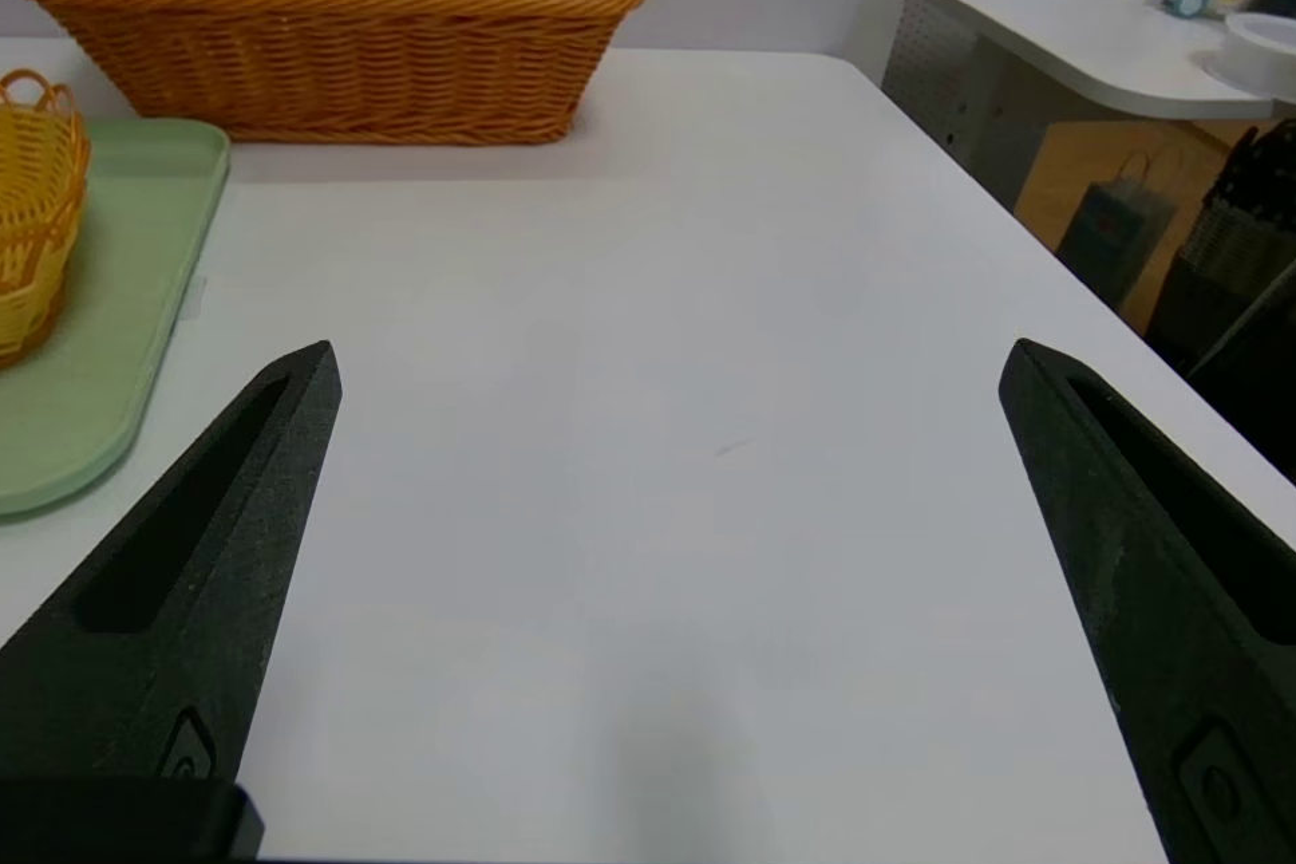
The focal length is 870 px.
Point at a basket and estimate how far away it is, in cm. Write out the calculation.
Location: (237, 43)
Endpoints: (68, 31), (613, 31)
Size in pixels = 613 - 68 = 545 px
Actual size ≈ 25.5 cm
Depth = focal length · actual size / size in pixels = 870 · 25.5 / 545 = 40.7 cm
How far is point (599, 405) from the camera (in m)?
0.318
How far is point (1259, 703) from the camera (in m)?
0.069
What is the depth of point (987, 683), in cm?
24.0
